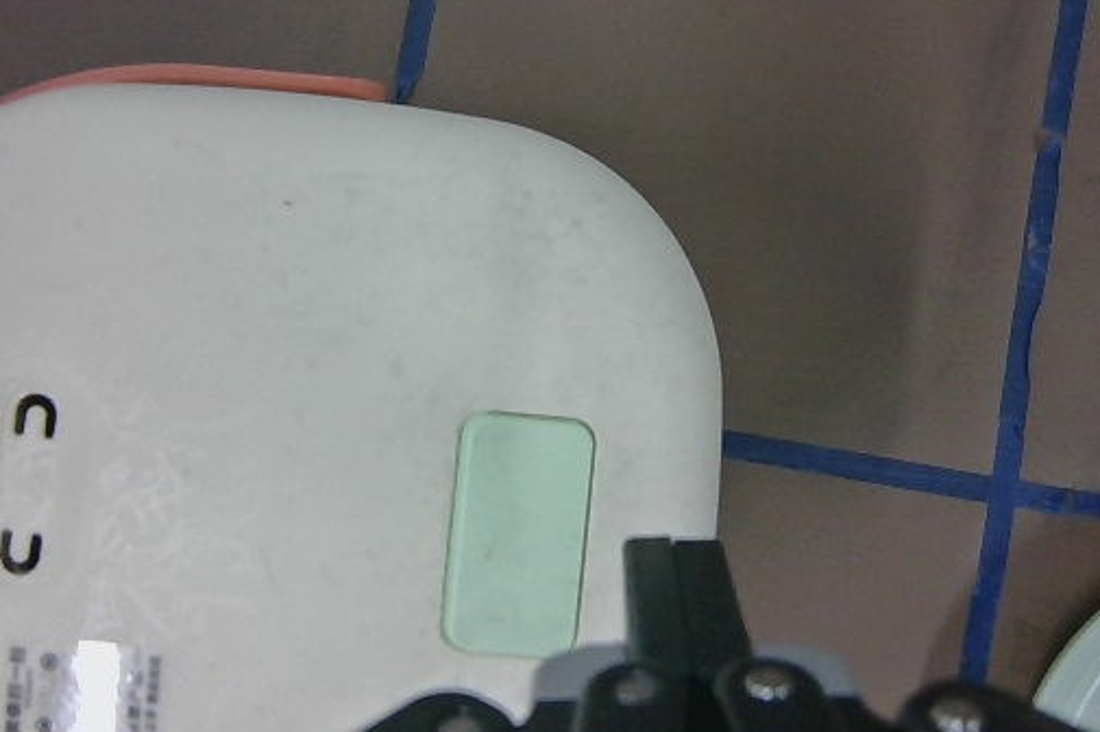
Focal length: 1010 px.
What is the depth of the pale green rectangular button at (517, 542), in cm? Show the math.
Physical span ≈ 4.5 cm
Edges: (506, 654), (530, 413)
Apparent span = √((530 - 506)² + (654 - 413)²) = 242 px
Distance from the camera = focal length × physical span / apparent span = 1010 × 4.5 / 242 = 18.8 cm
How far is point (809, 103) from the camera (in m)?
0.383
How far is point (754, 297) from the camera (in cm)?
38.0
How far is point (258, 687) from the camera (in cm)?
19.0
